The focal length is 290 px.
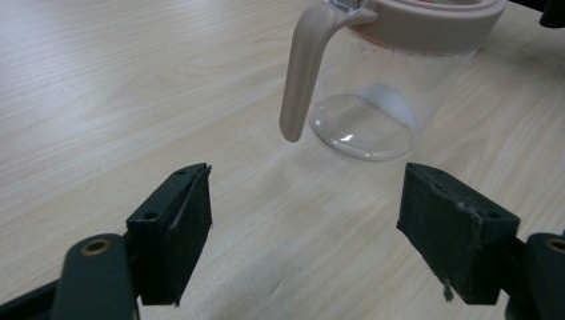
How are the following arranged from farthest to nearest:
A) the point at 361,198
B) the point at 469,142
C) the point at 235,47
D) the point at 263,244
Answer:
the point at 235,47 → the point at 469,142 → the point at 361,198 → the point at 263,244

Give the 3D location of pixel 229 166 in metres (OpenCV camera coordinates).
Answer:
(-0.032, 0.003, 0.175)

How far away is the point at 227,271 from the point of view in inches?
5.30

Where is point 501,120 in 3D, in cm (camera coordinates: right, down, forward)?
(17.3, -3.1, 22.6)

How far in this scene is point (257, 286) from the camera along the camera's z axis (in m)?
0.132

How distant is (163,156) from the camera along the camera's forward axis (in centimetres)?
17.4

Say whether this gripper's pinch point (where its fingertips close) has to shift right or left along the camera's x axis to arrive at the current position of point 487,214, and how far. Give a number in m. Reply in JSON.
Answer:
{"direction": "right", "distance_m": 0.038}

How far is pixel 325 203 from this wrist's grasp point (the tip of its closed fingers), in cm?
5.5

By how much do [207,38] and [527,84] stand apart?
29.9 centimetres

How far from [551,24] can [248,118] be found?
0.294 m

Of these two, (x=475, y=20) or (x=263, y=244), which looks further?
(x=263, y=244)

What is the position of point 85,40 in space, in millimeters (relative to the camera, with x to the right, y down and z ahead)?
(-171, -104, 248)

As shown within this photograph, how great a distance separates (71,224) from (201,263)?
0.069 m

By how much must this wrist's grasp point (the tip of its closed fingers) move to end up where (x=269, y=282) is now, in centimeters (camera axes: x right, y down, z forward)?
(-1.6, 4.9, 2.0)

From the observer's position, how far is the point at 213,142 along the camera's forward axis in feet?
0.611

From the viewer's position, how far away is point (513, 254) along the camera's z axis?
65mm

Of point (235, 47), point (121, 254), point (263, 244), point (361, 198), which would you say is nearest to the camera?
point (121, 254)

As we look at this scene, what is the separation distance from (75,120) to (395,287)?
0.213 m

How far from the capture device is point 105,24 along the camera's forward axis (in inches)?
10.55

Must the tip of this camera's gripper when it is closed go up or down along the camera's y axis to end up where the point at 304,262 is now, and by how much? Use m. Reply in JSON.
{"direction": "down", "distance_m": 0.042}

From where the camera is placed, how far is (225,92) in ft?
0.718

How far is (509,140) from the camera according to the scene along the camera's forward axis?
21.2cm

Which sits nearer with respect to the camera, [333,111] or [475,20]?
[475,20]

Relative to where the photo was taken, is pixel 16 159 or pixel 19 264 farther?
pixel 16 159

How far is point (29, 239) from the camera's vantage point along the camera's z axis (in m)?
0.136

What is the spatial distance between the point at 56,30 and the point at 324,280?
304 millimetres

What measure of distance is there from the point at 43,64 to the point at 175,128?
0.129m
